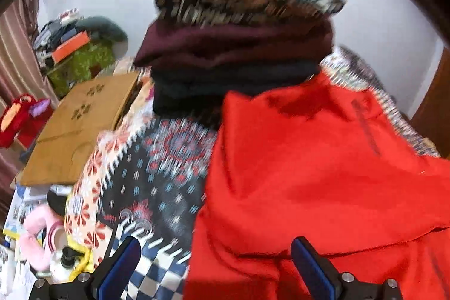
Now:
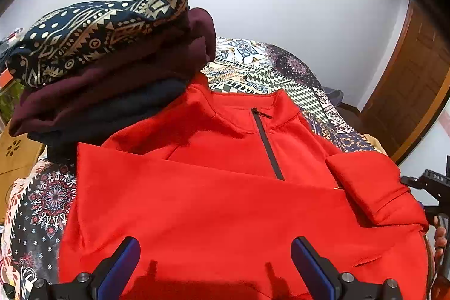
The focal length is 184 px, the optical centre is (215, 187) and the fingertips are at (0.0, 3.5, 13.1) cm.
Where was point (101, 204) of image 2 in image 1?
[255, 154]
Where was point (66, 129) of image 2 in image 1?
[203, 80]
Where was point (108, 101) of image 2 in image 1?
[261, 63]
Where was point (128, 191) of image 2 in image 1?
[279, 147]
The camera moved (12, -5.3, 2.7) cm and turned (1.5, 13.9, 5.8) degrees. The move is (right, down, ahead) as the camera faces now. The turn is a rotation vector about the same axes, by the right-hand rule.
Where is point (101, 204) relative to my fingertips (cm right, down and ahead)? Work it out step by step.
Match in image 1: (255, 154)
Lens distortion: too large to triangulate
Estimated depth ≈ 17.9 cm
Right of the camera ≈ -12.9 cm
Down from the camera ≈ 1.9 cm
From the fingertips = (right, down, depth) - fingertips = (-12.9, 1.9, 17.9) - (0.0, 3.5, 13.1) = (-12.9, -1.6, 4.8) cm
Would the fingertips close on that exact spot? no
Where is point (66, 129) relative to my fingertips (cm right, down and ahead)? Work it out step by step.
Match in image 1: (203, 80)
Lens distortion: too large to triangulate
Estimated depth ≈ 15.9 cm
Right of the camera ≈ -18.0 cm
Down from the camera ≈ -7.0 cm
From the fingertips = (right, down, depth) - fingertips = (-18.0, -7.0, 15.9) - (0.0, 3.5, 13.1) = (-18.0, -10.5, 2.8) cm
Would the fingertips close on that exact spot? no
